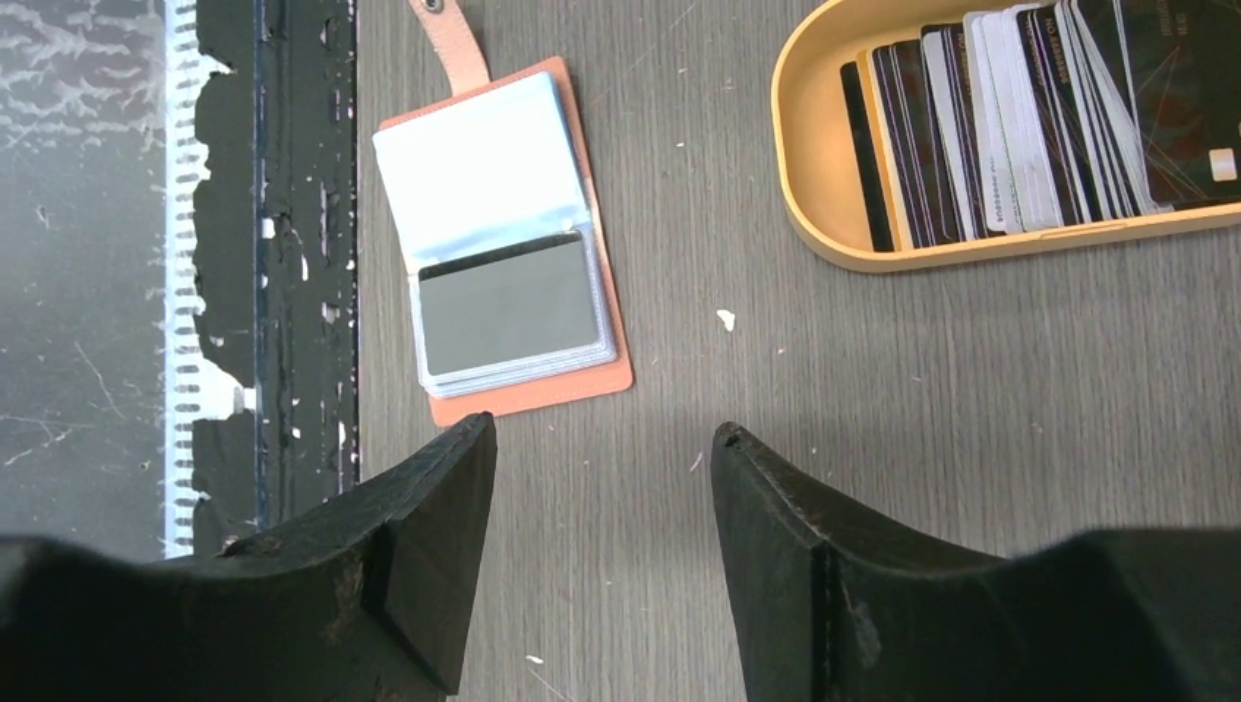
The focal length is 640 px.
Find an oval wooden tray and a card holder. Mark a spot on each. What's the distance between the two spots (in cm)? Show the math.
Oval wooden tray: at (824, 160), depth ≈ 26.8 cm
Card holder: at (505, 255), depth ≈ 29.6 cm
Offset in the image plane ≈ 14.5 cm
Depth offset = 29.6 - 26.8 = 2.8 cm
Total distance = √(offset in the image plane² + depth offset²) = √(14.5² + 2.8²) = 14.8 cm
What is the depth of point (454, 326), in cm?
29.9
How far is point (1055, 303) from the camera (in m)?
0.248
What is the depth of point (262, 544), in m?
0.079
